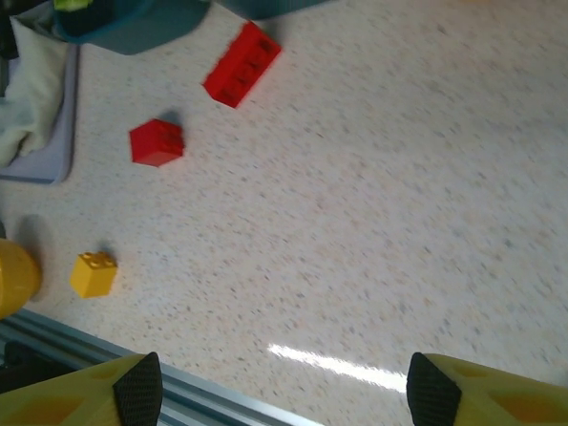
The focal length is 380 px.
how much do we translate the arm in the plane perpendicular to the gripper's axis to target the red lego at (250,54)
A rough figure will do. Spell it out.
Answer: Left one inch; up three inches
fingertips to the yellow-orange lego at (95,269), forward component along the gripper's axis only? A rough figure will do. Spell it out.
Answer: Eleven inches
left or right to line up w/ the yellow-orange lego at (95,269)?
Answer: Left
